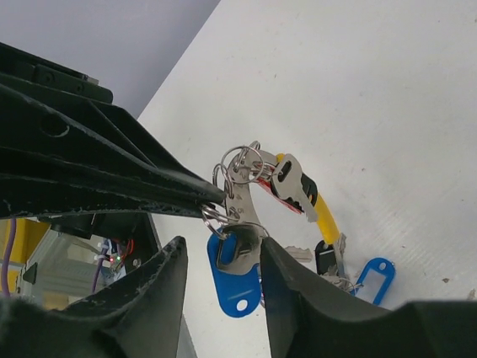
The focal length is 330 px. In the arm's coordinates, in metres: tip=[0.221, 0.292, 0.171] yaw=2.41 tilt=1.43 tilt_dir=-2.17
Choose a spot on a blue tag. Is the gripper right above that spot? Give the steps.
Blue tag: pixel (376, 277)
Where the gripper would land: (230, 245)
Gap right in the image ≈ 0.011 m
Gap up in the image ≈ 0.014 m, after correcting for the viewing angle (in raw pixels, the point is below the landing spot)
Image right, in the arm's axes = (cos(yaw), sin(yaw)) = (cos(2.41), sin(2.41)) = (-0.744, 0.668)
Image up, in the arm's axes = (-sin(yaw), cos(yaw)) = (-0.668, -0.744)
Move = gap right · image right + gap up · image up = 0.011 · (-0.744, 0.668) + 0.014 · (-0.668, -0.744) = (-0.018, -0.003) m
Goal = tip + move = (0.221, 0.292) + (-0.018, -0.003) = (0.203, 0.289) m
Length of the move = √((-0.018)² + (-0.003)²) = 0.018 m
Lined up (within 0.02 m)? 0.018 < 0.02, so yes
